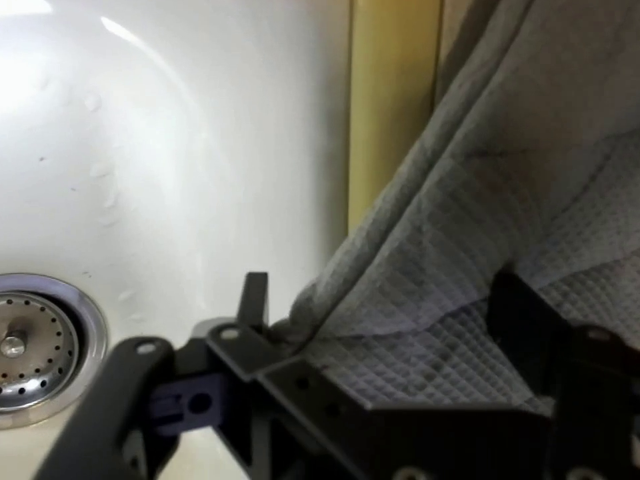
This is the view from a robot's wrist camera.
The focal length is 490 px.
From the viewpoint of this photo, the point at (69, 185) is 10.7in away.
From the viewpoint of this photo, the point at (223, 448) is 14.4in away.
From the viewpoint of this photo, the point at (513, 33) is 5.4in away.
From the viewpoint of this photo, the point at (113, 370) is 4.0in away.
